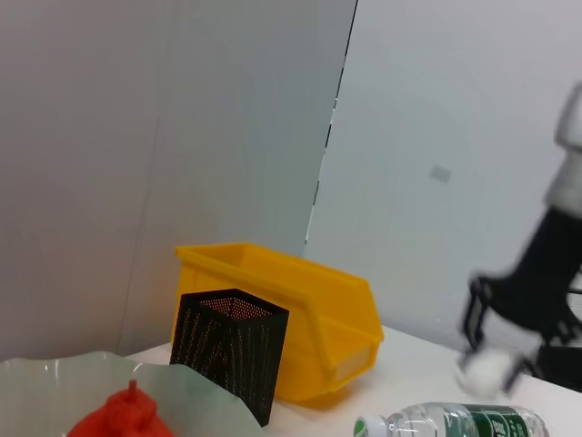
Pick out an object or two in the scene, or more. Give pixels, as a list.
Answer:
- paper ball (486, 369)

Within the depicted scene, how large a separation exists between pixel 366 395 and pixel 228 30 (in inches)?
18.11

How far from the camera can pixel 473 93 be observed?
0.86 metres

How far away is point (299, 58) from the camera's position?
0.83 meters

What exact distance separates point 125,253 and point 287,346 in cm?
21.1

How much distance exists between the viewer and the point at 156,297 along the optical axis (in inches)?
26.76

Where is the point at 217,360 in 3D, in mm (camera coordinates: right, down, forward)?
(-56, 117, 462)

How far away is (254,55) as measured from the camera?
2.400 feet

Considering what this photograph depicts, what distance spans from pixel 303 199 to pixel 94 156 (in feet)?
1.44

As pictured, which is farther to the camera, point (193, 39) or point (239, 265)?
point (239, 265)

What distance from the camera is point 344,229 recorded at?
3.133 feet

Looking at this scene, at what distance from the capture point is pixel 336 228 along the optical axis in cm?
96.0

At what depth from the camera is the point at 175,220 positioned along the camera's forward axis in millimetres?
676

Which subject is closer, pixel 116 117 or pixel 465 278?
pixel 116 117

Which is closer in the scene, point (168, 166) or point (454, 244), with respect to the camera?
point (168, 166)

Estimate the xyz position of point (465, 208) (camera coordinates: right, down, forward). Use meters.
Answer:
(0.284, -0.019, 0.876)

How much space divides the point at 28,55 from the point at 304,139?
0.48 meters

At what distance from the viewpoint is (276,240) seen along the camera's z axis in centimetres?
89.3
